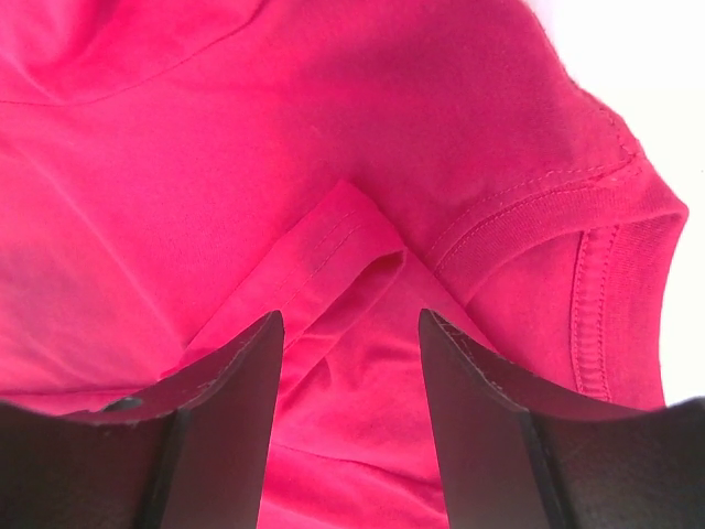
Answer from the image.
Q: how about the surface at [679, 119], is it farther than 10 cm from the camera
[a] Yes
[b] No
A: [a]
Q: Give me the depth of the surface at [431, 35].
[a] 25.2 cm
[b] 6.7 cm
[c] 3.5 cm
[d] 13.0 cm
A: [d]
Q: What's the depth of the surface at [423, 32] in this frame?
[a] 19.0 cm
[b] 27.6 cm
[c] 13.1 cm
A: [c]
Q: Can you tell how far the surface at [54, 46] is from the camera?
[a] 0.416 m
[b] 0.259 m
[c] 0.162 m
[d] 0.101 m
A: [c]
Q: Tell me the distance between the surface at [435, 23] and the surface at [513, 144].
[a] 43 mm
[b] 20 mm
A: [a]
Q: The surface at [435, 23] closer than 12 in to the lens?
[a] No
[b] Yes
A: [b]
